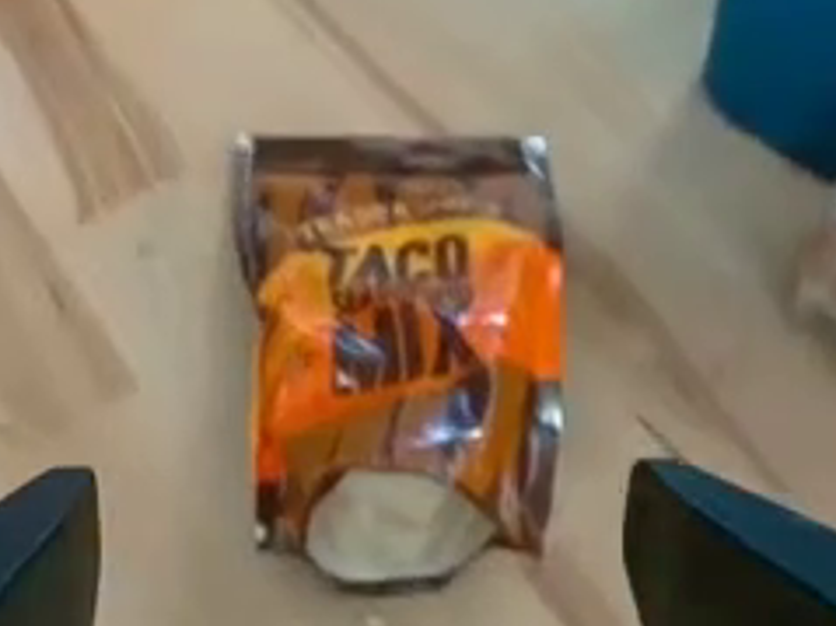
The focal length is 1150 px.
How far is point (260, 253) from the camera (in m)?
0.28
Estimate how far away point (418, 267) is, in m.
0.26
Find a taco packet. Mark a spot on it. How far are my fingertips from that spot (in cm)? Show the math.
Where the fingertips would meet: at (396, 527), depth ≈ 10.9 cm
Taco packet: at (397, 347), depth ≈ 23.9 cm
Ahead = object depth - fingertip depth = 23.9 - 10.9 = 13.0 cm
Right of the fingertips ≈ 1.3 cm
Down from the fingertips ≈ -1.5 cm
Distance = √(ahead² + right² + down²) = √(13.0² + 1.3² + (-1.5)²) = 13.2 cm
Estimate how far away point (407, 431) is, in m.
0.22
